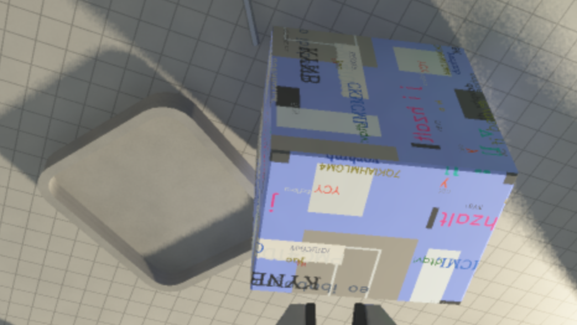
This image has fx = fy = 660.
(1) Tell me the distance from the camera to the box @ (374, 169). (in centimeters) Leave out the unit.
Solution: 21.4
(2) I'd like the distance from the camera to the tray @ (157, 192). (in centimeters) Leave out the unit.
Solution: 32.8
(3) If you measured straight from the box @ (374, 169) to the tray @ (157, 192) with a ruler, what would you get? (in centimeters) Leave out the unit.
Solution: 14.8
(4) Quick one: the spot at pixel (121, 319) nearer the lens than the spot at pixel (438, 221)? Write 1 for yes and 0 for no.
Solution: 0
